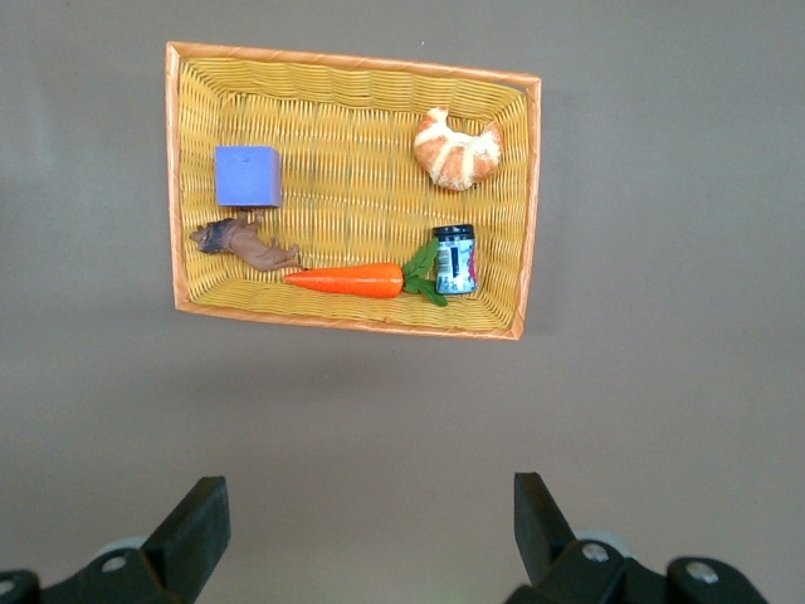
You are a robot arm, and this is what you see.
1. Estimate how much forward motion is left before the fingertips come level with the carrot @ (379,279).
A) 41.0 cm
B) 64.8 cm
A)
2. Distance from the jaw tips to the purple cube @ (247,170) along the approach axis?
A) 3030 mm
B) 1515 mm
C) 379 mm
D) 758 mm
C)
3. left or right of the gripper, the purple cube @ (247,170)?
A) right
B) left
B)
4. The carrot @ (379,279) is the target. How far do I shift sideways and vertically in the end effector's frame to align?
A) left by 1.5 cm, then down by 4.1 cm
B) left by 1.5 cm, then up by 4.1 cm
B)
